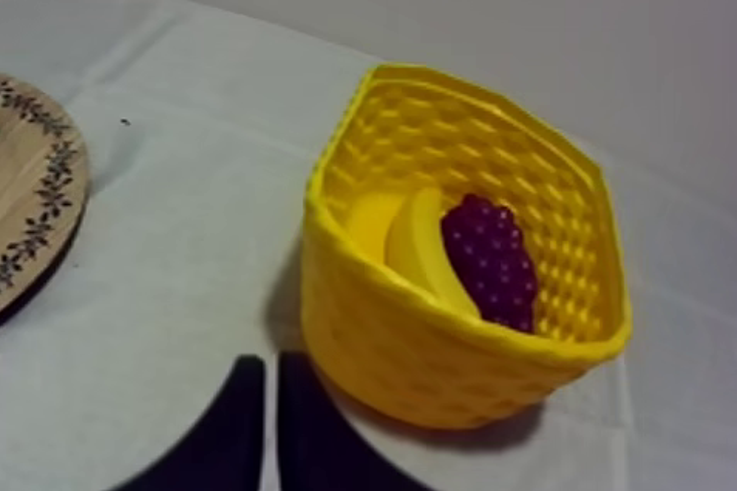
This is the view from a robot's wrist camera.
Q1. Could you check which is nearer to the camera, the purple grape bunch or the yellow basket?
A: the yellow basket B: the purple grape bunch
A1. A

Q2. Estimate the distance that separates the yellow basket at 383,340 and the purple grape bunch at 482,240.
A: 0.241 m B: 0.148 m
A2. B

